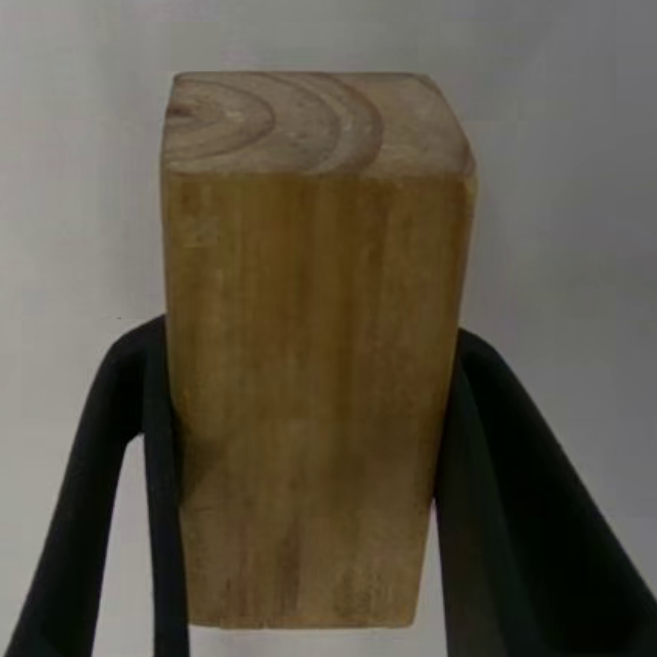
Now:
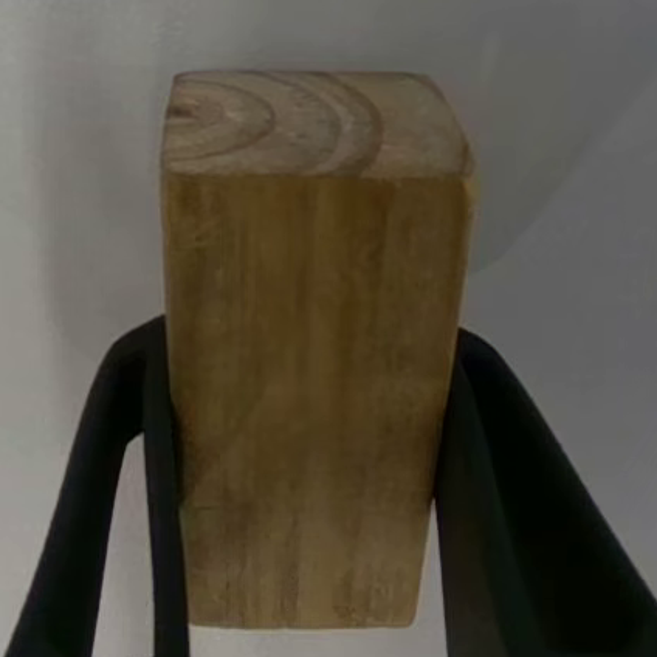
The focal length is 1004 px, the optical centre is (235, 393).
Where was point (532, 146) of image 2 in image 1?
[420, 15]
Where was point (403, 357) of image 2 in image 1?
on the gripper
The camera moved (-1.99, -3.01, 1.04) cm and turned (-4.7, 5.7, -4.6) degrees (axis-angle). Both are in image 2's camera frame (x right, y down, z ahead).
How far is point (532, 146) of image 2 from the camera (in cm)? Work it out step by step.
Same point in image 1: (420, 15)
Lens distortion: small
Without the rotation = (420, 15) rotated by (4.7, -5.7, 4.6) degrees = (356, -63)
Parallax in y = -63 - 146 = -209 px
Pixels from centre = -63 - 393 = -456 px
Depth = (focal length * move down - pixels from centre * move ahead) / parallax = (1004 * (-3.01) - (-456) * 1.04) / (-209) = (-3022.04 - (-474.24)) / (-209) = -2547.8 / (-209) = 12.2 cm
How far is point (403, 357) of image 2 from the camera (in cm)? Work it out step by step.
Same point in image 1: it moves with the camera, so can't triangulate
Estimated depth: about 10.2 cm
